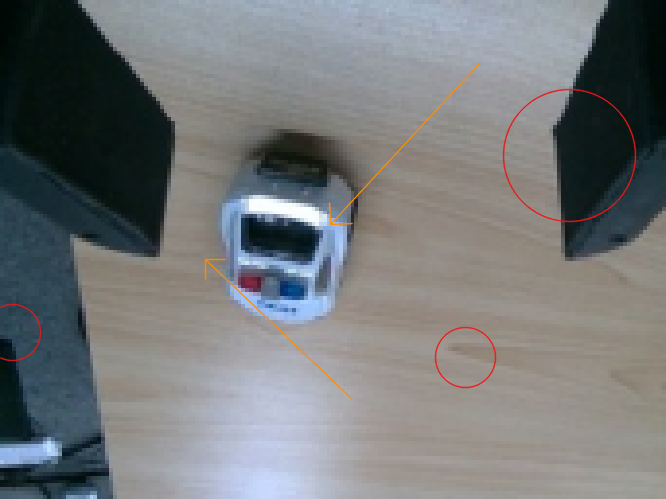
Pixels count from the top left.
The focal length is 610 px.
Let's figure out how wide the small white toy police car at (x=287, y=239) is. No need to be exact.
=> My estimate is 39 mm.
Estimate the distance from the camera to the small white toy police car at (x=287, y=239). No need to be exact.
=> It's roughly 187 mm from the lens.
